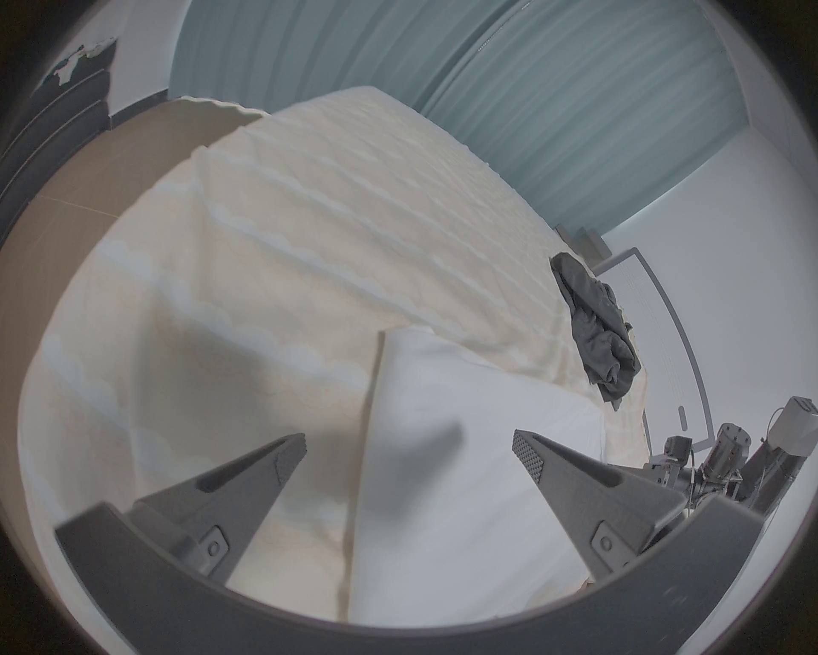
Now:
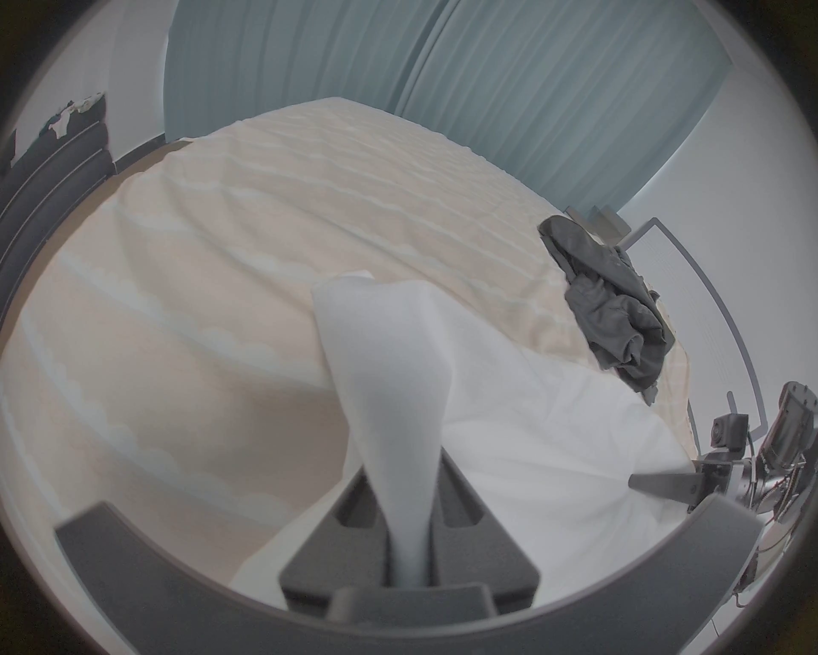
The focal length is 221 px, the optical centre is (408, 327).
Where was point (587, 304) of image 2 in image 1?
[584, 335]
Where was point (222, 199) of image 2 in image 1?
[366, 229]
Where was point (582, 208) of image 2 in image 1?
[570, 228]
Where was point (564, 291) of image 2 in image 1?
[570, 324]
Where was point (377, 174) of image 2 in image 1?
[459, 213]
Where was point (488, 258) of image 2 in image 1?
[534, 302]
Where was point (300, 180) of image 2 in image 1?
[417, 217]
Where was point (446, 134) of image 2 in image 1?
[463, 140]
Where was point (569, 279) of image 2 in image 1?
[571, 313]
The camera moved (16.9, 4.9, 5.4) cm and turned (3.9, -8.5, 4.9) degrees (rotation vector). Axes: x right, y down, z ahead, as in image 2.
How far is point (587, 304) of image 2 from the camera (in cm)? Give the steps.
Same point in image 1: (584, 335)
Lens distortion: too large to triangulate
Estimated depth ≈ 31.8 cm
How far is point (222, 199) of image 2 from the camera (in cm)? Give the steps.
Same point in image 1: (366, 229)
Lens distortion: too large to triangulate
Estimated depth ≈ 16.0 cm
